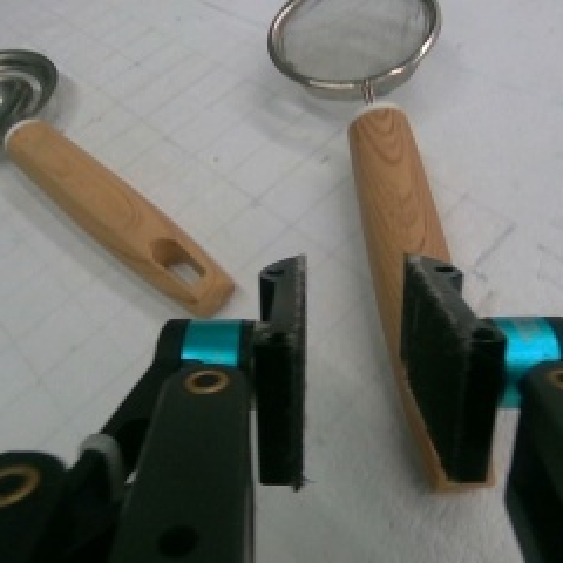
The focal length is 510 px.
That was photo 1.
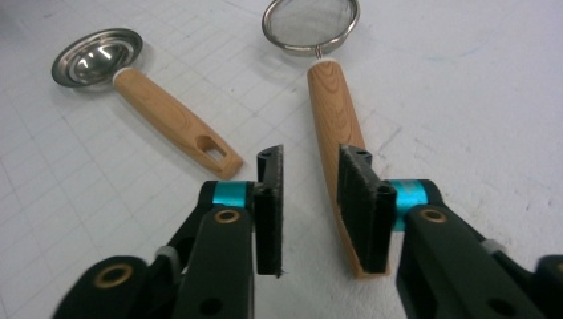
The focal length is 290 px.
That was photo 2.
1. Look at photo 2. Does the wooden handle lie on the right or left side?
left
